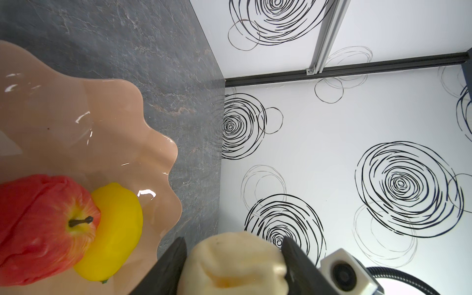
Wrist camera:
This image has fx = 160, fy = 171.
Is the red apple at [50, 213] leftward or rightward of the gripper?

left

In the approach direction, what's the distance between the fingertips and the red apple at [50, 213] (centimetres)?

1.7 centimetres

